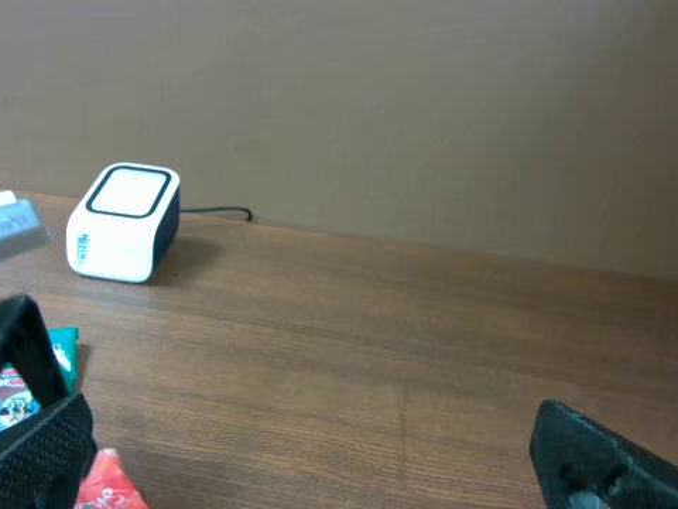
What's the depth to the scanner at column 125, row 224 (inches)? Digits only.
17.3
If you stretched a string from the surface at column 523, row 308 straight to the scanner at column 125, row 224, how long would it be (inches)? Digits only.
17.0
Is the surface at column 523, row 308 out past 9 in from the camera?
yes
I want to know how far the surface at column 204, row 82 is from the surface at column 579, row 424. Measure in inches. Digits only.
22.1
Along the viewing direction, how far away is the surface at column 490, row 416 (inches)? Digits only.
14.3
